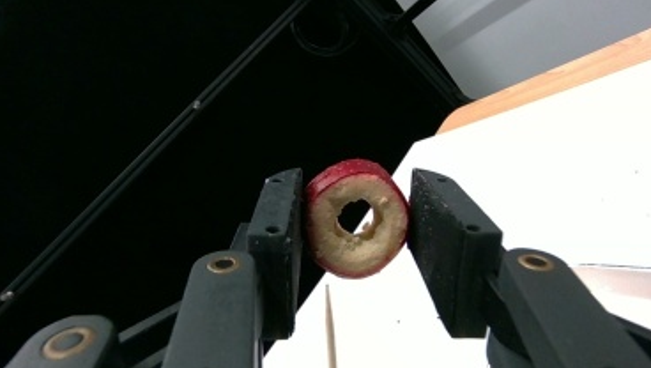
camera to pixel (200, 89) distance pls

~118.3 centimeters

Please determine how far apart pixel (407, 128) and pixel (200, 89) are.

~76.8 centimeters

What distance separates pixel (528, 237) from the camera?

~29.7 centimeters

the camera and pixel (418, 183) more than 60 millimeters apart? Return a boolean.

true

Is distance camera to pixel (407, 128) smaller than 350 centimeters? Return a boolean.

true

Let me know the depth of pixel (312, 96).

~133.3 centimeters

